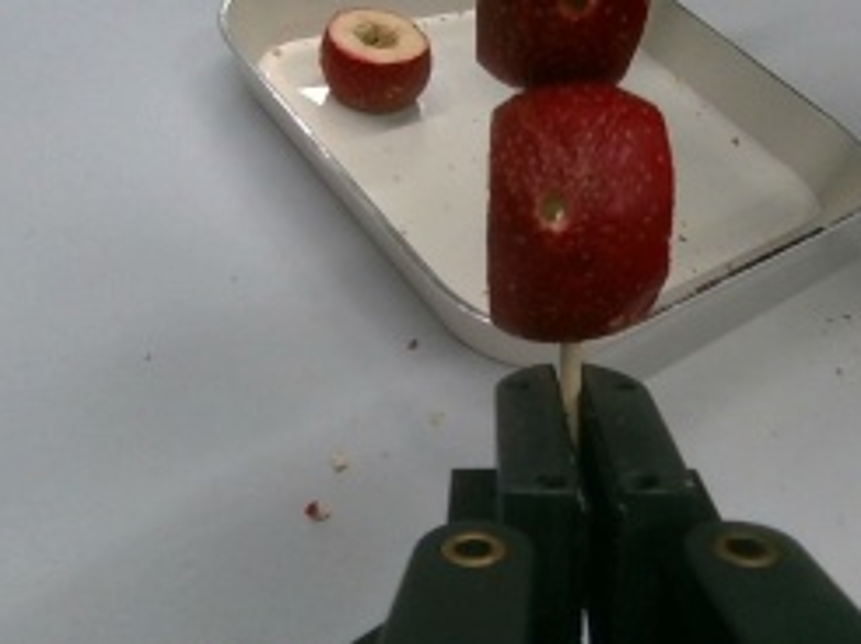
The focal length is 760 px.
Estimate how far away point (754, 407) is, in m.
0.178
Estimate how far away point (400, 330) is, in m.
0.171
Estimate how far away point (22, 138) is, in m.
0.183
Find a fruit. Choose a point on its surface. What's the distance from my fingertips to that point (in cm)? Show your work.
Where the fingertips would meet: pixel (552, 435), depth ≈ 11.4 cm
Fruit: pixel (582, 148), depth ≈ 7.1 cm
Forward = object depth - fingertip depth = 7.1 - 11.4 = -4.3 cm
Right of the fingertips ≈ -0.1 cm
Down from the fingertips ≈ -3.0 cm
Straight-line distance = √(forward² + right² + down²) = √((-4.3)² + (-0.1)² + (-3.0)²) = 5.2 cm
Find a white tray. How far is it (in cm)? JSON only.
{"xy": [771, 166], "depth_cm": 23.7}
